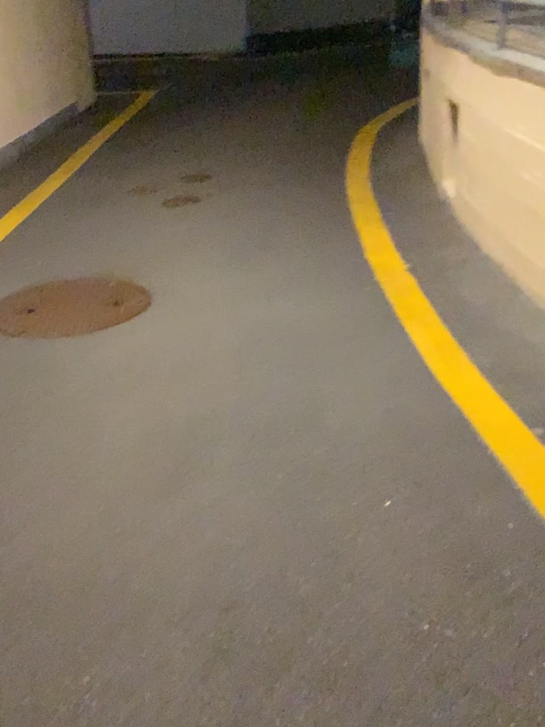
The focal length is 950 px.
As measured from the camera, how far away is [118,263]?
479cm

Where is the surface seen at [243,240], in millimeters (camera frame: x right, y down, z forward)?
(-153, -647, 4981)

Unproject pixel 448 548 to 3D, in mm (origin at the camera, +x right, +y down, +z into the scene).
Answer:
(442, 465, 2423)

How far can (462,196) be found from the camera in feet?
15.6

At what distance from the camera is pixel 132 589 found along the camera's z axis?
7.60 ft

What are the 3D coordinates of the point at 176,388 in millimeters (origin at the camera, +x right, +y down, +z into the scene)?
(-345, 89, 3393)

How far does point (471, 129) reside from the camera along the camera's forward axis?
4469 millimetres

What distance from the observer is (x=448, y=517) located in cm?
255

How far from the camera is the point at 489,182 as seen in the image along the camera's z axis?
14.3 ft

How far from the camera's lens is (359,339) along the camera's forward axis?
146 inches

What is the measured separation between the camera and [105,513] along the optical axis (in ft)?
8.67

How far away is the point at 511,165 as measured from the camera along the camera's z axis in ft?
13.1

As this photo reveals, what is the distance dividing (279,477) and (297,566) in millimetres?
441
